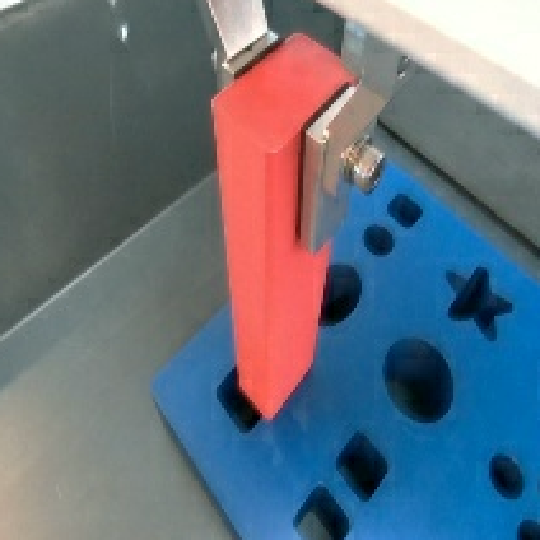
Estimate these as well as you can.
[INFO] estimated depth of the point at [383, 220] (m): 0.30
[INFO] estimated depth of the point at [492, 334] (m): 0.26
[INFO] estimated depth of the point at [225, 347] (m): 0.25
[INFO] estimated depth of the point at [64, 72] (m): 0.27
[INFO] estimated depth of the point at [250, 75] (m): 0.12
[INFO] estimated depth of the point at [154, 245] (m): 0.35
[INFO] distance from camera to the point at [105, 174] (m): 0.32
